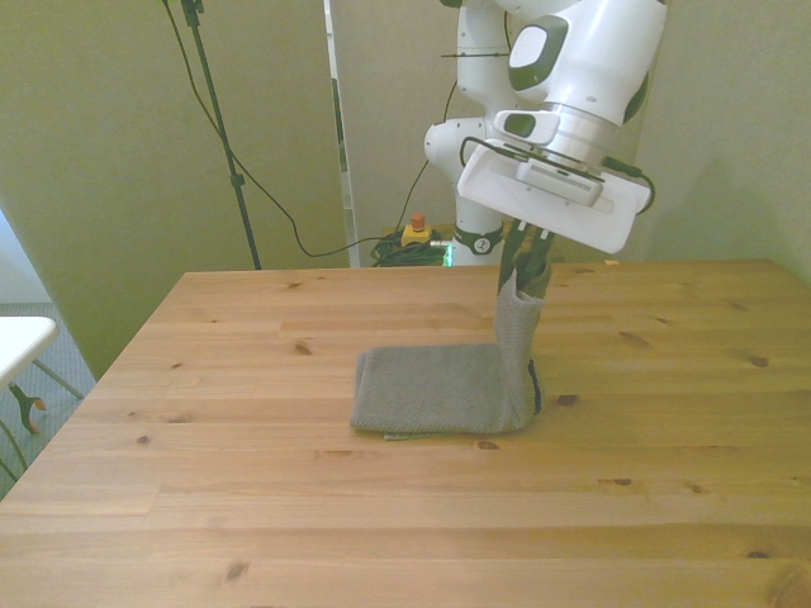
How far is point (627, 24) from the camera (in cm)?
47.7
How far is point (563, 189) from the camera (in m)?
0.557
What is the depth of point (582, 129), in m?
0.510
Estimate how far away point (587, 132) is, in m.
0.510
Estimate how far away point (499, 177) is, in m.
0.564
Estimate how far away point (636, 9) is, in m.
0.474
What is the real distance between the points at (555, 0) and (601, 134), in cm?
29.9
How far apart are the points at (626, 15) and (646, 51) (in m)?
0.039
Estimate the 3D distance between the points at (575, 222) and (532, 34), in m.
0.215
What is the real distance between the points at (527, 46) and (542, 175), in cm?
14.9
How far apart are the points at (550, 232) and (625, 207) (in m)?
0.083
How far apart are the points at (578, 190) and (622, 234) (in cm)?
7.0
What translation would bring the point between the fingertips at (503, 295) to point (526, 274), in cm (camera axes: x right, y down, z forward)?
2.2, -2.5, -2.4
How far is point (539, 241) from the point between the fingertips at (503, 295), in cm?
8.1
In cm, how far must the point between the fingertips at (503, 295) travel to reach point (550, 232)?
9.6
